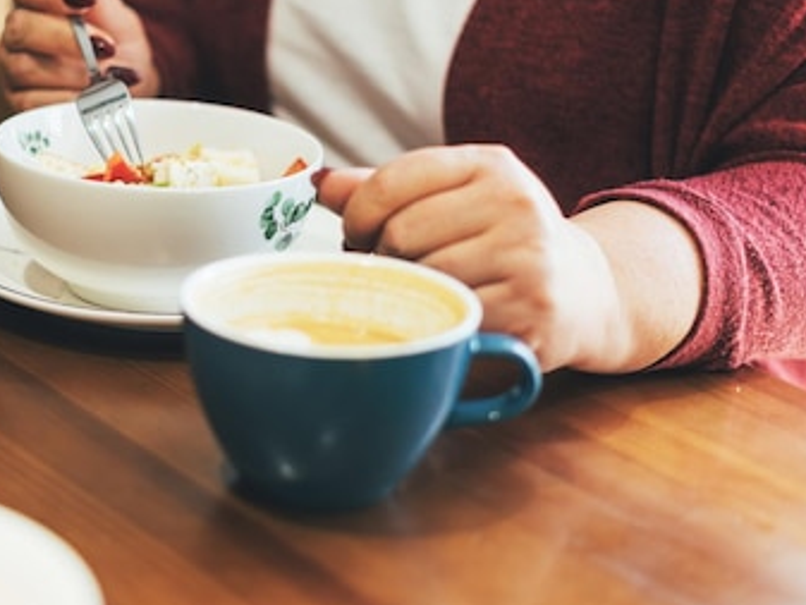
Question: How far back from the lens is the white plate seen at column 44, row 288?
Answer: Roughly 113.4 centimeters.

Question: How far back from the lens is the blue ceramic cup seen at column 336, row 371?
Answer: Roughly 93.9 centimeters.

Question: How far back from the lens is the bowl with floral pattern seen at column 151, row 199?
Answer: Roughly 107.8 centimeters.

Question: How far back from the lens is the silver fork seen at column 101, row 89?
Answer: Roughly 120.1 centimeters.

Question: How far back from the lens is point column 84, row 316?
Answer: Roughly 109.4 centimeters.

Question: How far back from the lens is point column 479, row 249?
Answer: Roughly 104.0 centimeters.

